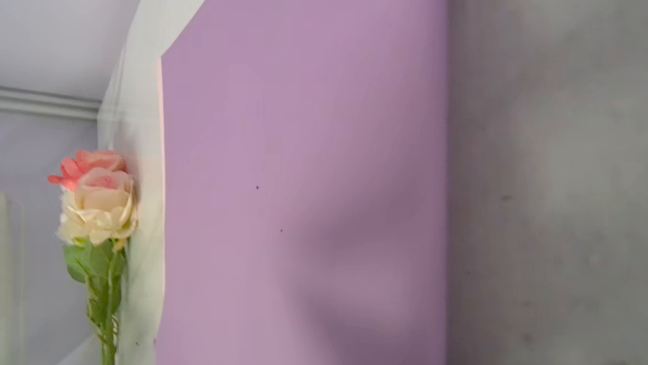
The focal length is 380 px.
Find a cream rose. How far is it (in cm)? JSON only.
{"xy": [100, 204], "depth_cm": 36.8}
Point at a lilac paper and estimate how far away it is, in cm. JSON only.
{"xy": [300, 364], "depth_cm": 13.1}
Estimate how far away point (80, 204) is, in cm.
36.8
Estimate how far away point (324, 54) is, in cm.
10.8
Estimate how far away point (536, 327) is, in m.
0.073
